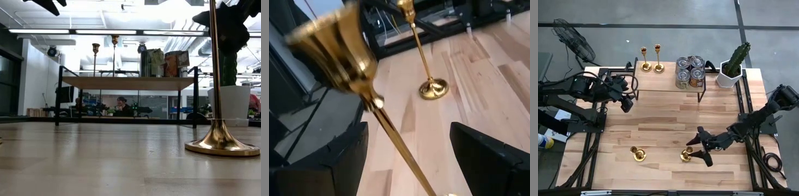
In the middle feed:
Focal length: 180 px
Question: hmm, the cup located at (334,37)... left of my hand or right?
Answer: left

